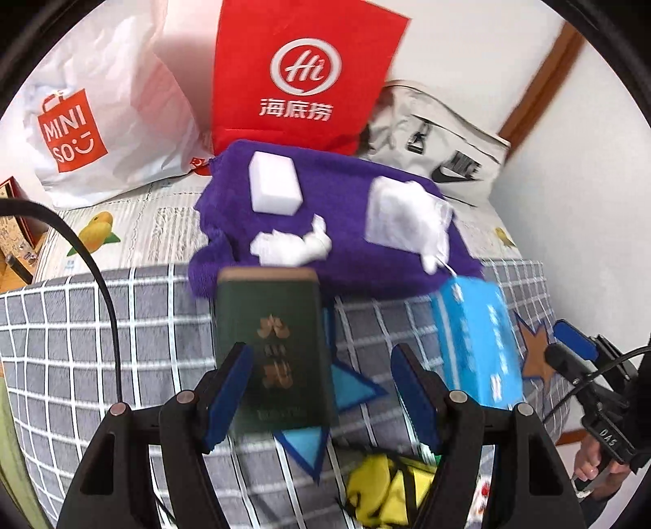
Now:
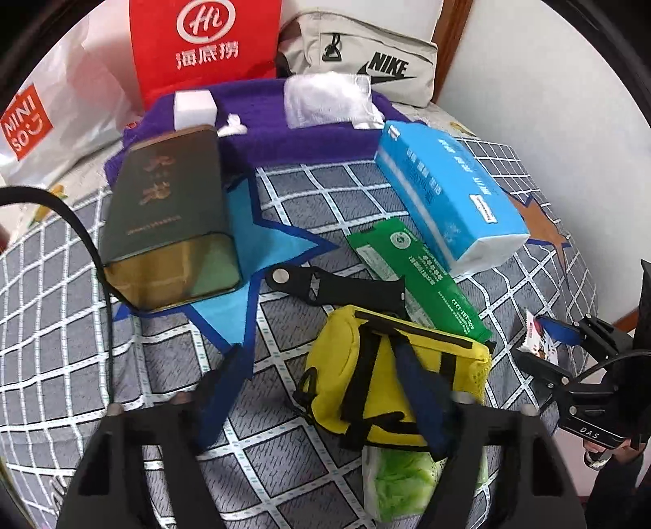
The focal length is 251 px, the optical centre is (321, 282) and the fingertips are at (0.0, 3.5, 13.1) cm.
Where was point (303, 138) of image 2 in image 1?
[379, 271]
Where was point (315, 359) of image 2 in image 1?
[360, 484]
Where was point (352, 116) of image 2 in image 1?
[424, 250]
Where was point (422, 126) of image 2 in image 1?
[481, 282]
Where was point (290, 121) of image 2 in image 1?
[369, 232]
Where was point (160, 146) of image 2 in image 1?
[266, 292]
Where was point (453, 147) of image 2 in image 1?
[497, 315]
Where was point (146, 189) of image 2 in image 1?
[266, 366]
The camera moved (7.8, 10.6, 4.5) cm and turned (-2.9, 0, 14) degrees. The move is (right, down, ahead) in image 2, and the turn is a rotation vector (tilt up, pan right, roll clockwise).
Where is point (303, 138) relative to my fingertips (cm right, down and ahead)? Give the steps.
Match in image 1: (379, 271)
Lens distortion: too large to triangulate
Depth by eye ≈ 20.2 cm
Right of the camera ≈ -1.6 cm
Down from the camera ≈ -13.2 cm
From the fingertips = (right, down, depth) − fingertips = (-1.6, -13.2, 20.2) − (0.0, 3.5, 13.1) = (-1.6, -16.7, 7.1) cm
Between the fingers? no
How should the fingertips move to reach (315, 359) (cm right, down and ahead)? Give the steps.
Match in image 1: (360, 484)
Lens distortion: too large to triangulate
Depth by eye ≈ 12.4 cm
Right of the camera ≈ -0.3 cm
Down from the camera ≈ 4.0 cm
From the fingertips = (right, down, depth) − fingertips = (-0.3, 4.0, 12.4) − (0.0, 3.5, 13.1) = (-0.3, 0.5, -0.7) cm
Between the fingers? yes
